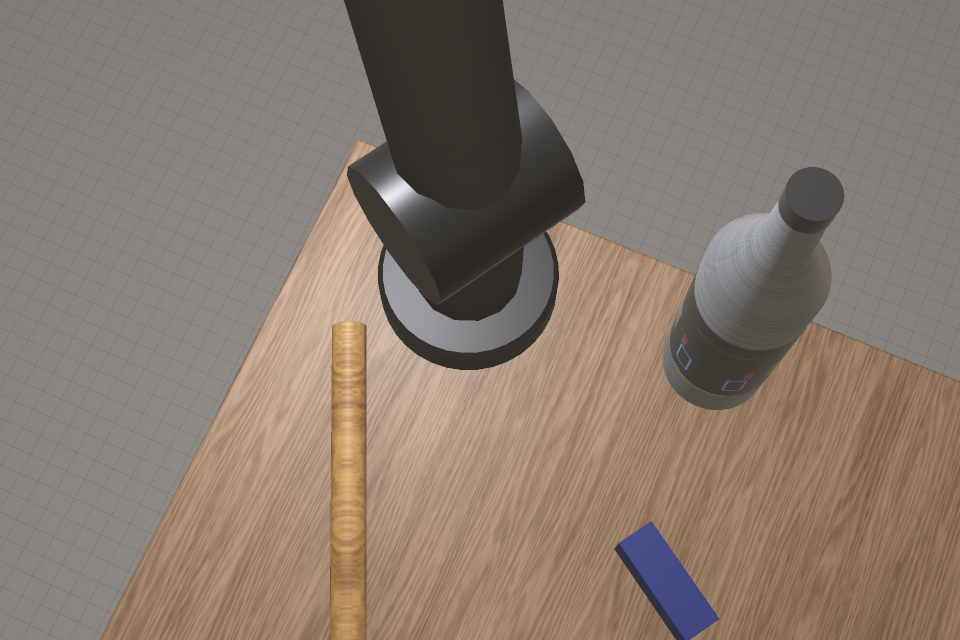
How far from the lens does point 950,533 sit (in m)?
0.904

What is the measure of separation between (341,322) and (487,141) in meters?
0.275

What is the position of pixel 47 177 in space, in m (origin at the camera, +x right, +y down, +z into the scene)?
(-0.582, -0.192, 1.735)

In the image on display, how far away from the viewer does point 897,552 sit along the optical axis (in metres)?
0.900

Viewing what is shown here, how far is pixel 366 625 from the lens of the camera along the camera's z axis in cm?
87.2

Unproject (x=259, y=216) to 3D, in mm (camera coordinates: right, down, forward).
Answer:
(-294, -138, 1716)

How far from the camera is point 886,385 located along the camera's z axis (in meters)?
0.937

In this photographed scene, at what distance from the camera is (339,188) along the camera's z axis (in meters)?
0.987

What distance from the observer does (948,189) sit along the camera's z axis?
1726mm

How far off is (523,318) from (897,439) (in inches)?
11.12

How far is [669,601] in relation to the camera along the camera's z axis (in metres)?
0.860

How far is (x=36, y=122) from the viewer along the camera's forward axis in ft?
5.776

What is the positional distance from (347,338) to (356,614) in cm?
19.4

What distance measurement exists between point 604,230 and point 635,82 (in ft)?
0.739

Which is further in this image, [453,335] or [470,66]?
[453,335]

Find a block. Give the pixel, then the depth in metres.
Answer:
(666, 583), 0.863 metres

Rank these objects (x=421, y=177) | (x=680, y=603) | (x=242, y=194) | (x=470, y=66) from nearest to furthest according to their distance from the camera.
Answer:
(x=470, y=66)
(x=421, y=177)
(x=680, y=603)
(x=242, y=194)

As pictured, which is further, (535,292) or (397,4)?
(535,292)
